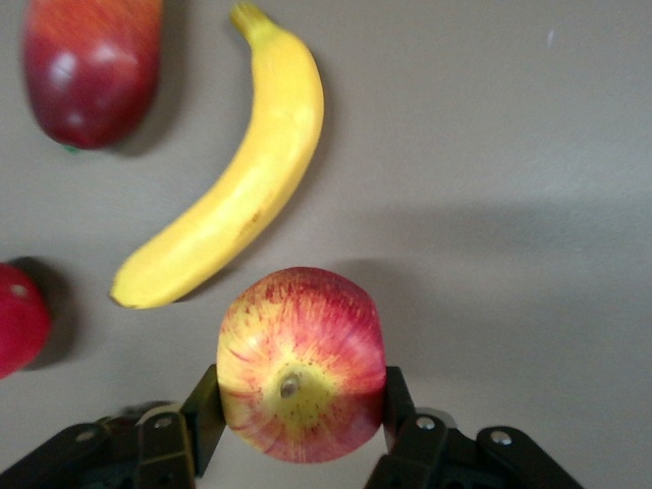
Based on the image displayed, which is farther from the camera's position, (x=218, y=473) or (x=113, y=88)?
(x=218, y=473)

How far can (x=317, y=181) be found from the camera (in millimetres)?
241

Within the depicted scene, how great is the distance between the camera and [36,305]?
0.767 ft

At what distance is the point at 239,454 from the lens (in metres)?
0.257

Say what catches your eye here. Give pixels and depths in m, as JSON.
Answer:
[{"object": "mango", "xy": [92, 63], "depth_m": 0.195}, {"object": "banana", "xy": [234, 176], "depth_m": 0.208}, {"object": "apple", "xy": [302, 362], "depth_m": 0.131}]

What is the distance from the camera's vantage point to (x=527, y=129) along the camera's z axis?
0.748 feet

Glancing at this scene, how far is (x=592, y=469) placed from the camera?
0.784 ft

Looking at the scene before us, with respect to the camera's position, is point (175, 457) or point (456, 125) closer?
point (175, 457)

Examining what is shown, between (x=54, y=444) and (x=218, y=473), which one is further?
(x=218, y=473)

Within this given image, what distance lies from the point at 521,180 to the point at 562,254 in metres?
0.050

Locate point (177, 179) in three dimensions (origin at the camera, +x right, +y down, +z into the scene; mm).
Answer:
(-95, -44, 248)

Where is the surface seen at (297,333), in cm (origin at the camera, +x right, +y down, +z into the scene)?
(-1.0, 2.8, 13.1)

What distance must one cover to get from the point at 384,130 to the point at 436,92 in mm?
37

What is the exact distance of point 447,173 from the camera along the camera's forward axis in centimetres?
23.4

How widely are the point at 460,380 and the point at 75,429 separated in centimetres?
20.4

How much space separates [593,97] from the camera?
0.224 metres

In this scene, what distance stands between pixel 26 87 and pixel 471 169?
0.803 ft

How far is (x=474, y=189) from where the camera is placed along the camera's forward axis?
0.764ft
